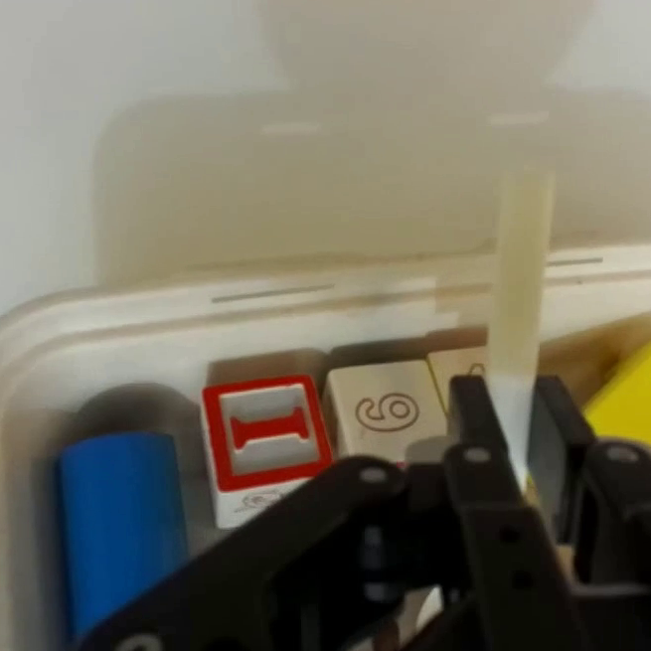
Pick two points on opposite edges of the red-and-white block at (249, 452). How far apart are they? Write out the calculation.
Physical size ≈ 3.7 cm
Edge pixels: (206, 458), (328, 442)
Size in pixels = √((328 - 206)² + (458 - 442)²) = 123 px
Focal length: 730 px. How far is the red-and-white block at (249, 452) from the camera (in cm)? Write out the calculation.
Depth = focal length · physical size / size in pixels = 730 · 3.7 / 123 = 22.0 cm
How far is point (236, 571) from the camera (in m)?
0.10
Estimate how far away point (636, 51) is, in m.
0.33
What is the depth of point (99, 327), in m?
0.22
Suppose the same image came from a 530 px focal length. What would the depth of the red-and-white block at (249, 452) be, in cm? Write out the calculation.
Depth = focal length · physical size / size in pixels = 530 · 3.7 / 123 = 15.9 cm
